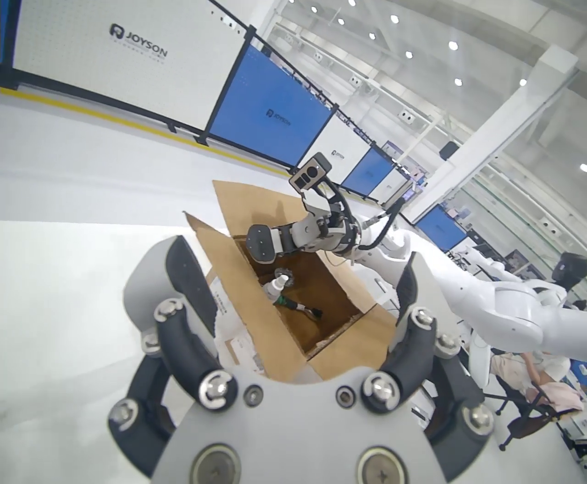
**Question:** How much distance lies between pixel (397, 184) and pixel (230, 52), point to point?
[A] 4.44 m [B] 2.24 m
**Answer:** A

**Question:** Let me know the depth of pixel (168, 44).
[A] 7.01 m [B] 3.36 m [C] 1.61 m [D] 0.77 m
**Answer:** C

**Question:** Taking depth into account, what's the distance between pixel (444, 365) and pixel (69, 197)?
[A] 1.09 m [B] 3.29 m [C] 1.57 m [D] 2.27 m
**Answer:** C

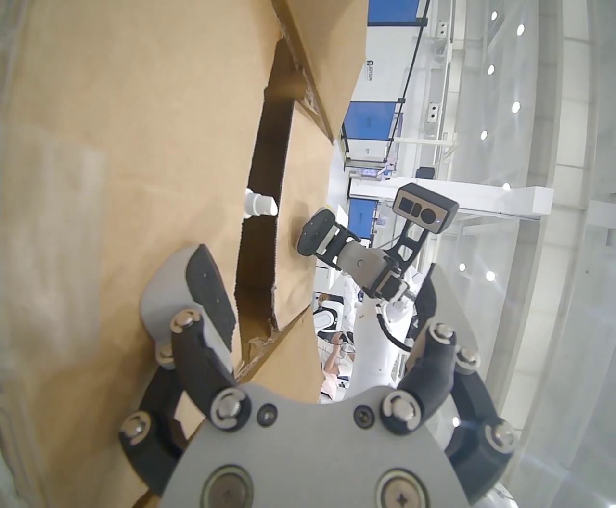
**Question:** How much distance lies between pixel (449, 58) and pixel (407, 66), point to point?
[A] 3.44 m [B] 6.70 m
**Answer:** A

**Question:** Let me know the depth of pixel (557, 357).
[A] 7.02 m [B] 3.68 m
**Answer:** B

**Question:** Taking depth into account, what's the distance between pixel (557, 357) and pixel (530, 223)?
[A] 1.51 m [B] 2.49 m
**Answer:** B

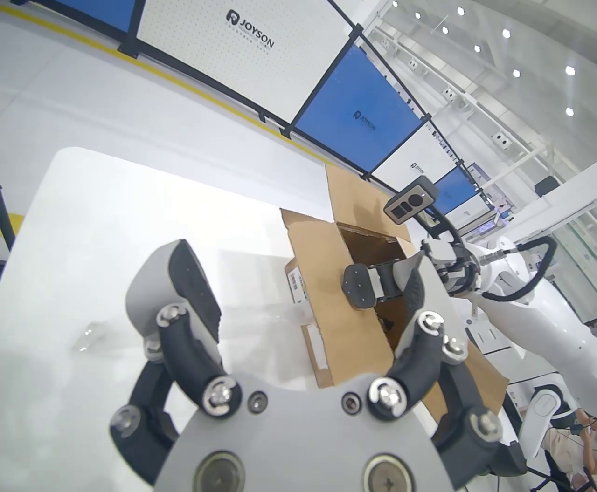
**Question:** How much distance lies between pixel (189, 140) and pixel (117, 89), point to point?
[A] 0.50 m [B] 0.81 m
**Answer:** A

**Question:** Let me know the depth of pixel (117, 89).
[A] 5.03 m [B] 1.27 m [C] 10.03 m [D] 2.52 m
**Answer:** B

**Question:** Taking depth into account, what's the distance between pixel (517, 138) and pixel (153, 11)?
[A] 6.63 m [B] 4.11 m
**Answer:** A

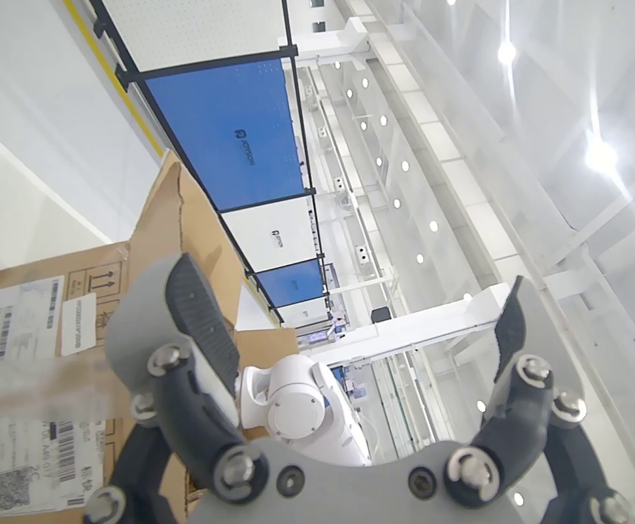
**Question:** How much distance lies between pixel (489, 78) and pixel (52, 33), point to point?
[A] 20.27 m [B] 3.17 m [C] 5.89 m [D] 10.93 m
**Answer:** C

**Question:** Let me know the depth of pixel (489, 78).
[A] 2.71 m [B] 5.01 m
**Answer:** B

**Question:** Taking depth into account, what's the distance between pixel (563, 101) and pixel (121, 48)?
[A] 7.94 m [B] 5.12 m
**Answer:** B

